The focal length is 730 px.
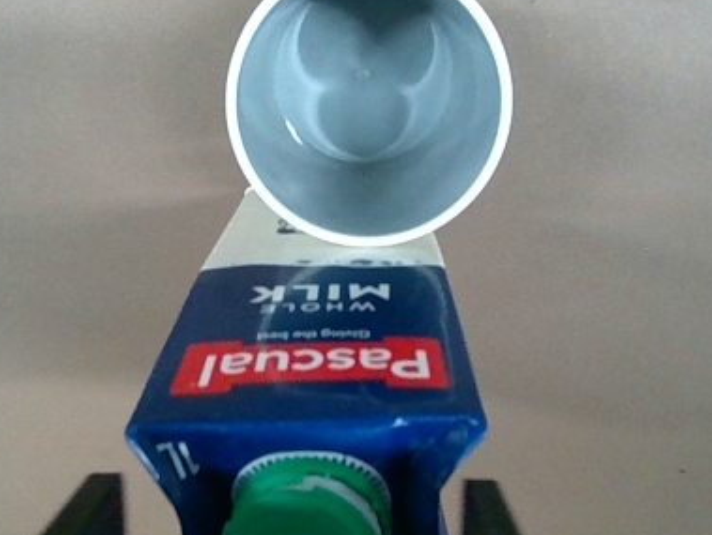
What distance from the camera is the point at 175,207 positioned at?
31.4 cm

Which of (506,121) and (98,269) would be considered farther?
(98,269)

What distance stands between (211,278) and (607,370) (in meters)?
0.215

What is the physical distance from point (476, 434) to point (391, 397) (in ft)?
0.057

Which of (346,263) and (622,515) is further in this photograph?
(622,515)

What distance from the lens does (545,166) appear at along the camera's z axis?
306mm

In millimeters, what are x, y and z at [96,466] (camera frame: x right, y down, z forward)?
(-130, 100, 362)

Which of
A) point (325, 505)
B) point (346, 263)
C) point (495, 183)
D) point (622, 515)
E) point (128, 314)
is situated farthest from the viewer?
point (622, 515)

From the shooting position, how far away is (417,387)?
14.3cm

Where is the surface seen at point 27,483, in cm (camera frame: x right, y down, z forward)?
(-16.7, 11.0, 36.6)

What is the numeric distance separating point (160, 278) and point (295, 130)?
3.64 inches

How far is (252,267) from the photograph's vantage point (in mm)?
203

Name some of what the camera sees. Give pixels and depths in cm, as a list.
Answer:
- cup (371, 98): 29.7 cm
- milk (314, 361): 15.4 cm

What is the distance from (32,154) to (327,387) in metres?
0.222

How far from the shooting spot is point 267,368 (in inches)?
5.98

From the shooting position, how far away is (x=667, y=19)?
28.6 centimetres

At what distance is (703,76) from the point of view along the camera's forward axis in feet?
0.961

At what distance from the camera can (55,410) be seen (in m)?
0.351
